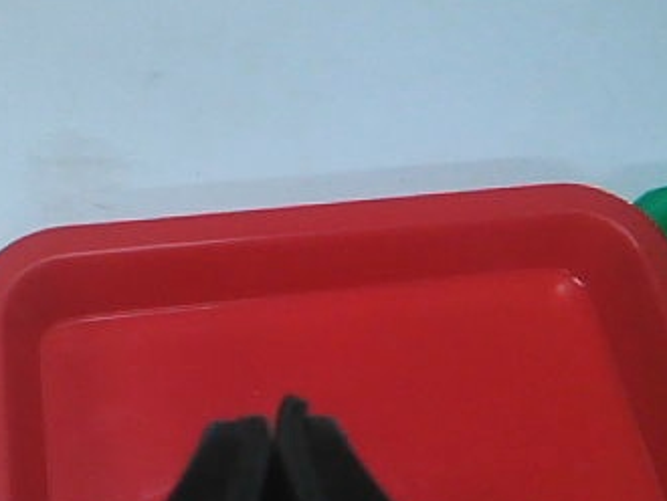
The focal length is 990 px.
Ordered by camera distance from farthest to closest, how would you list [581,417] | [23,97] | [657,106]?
[657,106]
[23,97]
[581,417]

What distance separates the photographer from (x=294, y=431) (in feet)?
0.37

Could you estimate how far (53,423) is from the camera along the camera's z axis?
0.34 m

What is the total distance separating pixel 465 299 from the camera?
396 millimetres

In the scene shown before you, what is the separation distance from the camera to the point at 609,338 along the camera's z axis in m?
0.39

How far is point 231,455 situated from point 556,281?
31.5cm

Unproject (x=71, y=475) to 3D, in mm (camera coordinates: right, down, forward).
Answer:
(-89, 77, 333)

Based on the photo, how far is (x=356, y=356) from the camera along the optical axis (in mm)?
375

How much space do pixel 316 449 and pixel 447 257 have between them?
0.938ft

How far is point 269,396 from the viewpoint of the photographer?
361 millimetres

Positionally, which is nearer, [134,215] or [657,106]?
[134,215]

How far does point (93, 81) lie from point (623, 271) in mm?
229

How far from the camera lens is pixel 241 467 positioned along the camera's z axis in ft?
0.34

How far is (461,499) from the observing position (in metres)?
0.36

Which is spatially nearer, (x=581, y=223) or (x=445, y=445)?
(x=445, y=445)

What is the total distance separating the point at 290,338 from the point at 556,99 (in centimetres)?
17.5

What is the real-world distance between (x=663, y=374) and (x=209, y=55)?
22.7cm

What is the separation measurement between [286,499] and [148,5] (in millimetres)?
373

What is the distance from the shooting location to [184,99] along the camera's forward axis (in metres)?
0.42

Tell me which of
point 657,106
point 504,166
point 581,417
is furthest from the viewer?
point 657,106

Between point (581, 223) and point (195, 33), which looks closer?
point (581, 223)

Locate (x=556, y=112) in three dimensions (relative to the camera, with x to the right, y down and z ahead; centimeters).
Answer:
(9.9, -6.2, 45.2)

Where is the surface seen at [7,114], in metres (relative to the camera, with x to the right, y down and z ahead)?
(-0.134, -0.056, 0.401)
